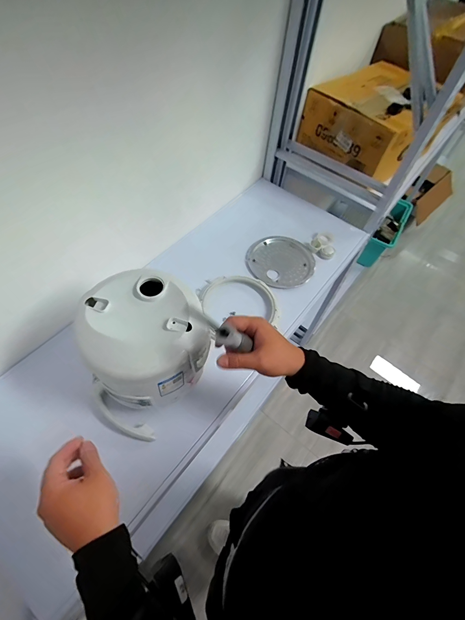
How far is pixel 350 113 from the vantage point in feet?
3.147

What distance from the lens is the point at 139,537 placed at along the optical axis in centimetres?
117.7

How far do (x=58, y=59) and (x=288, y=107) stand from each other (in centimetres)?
62.3

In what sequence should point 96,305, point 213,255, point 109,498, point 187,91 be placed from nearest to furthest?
point 109,498 < point 96,305 < point 187,91 < point 213,255

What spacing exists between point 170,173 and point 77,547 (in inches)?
36.97

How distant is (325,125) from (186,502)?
152.0 cm

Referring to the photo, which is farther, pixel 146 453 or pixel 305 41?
pixel 305 41

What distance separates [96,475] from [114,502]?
0.131ft

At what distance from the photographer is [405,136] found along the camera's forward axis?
3.402ft

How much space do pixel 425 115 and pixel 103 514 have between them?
1043mm

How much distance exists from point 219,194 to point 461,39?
1366 mm

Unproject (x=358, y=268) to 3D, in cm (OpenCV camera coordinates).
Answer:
(96.2, -31.9, 234.4)

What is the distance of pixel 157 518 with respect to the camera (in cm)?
121.2

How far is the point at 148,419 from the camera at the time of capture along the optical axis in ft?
2.043

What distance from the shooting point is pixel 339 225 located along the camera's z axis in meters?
1.017

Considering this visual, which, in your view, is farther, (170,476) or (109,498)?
(170,476)

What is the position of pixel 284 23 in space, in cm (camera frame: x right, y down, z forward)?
(12.6, -70.0, 75.4)

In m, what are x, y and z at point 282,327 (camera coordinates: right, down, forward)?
(0.276, 0.098, 1.695)

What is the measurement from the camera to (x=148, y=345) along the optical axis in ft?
1.514

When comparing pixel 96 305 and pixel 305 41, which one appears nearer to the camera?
pixel 96 305

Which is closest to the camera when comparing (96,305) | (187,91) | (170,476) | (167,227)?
(96,305)

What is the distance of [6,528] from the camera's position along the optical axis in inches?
21.46

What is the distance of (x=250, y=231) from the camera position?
1.146 m
